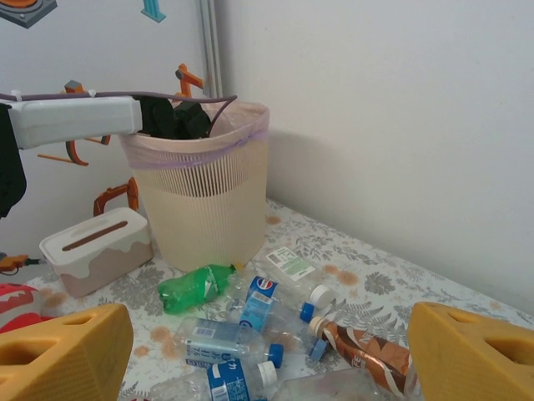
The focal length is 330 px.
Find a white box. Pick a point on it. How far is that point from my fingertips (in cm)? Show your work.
Where the fingertips would meet: pixel (269, 319), depth ~ 9.4 cm
White box: pixel (96, 242), depth ~ 64.1 cm
Ahead = object depth - fingertip depth = 64.1 - 9.4 = 54.7 cm
Right of the fingertips ~ -33.7 cm
Down from the fingertips ~ 5.0 cm
Distance = sqrt(ahead**2 + right**2 + down**2) = sqrt(54.7**2 + (-33.7)**2 + 5.0**2) = 64.4 cm
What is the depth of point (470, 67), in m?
0.534
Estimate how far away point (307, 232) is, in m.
0.799
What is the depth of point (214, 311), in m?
0.594
